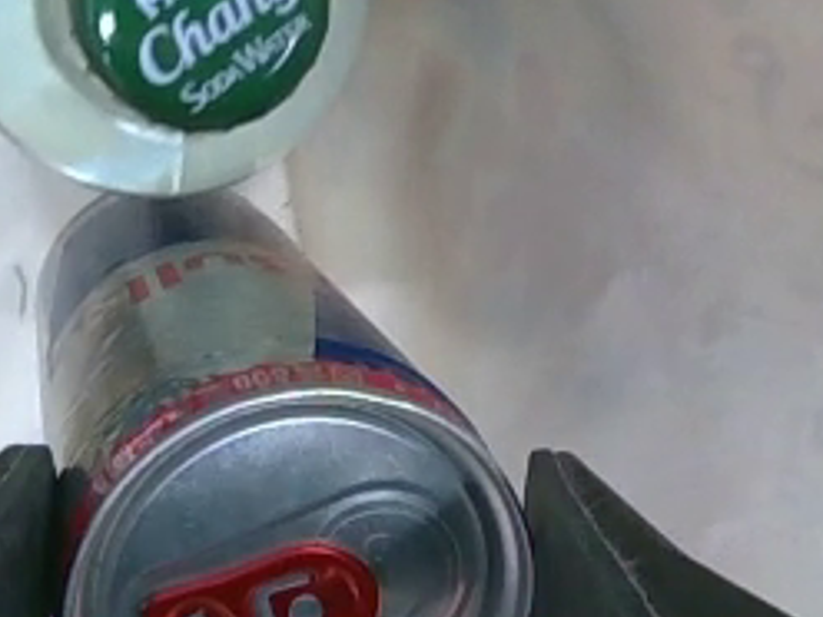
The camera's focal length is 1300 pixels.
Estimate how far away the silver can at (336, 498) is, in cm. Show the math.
True span ≈ 4.7 cm
Endpoints: (70, 518), (510, 485)
Span in pixels = sqrt((510 - 70)^2 + (518 - 485)^2) = 441 px
Distance = focal length * true span / span in pixels = 1300 * 4.7 / 441 = 13.9 cm
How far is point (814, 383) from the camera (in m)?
0.153
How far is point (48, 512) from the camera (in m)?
0.135
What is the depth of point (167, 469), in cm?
13.3
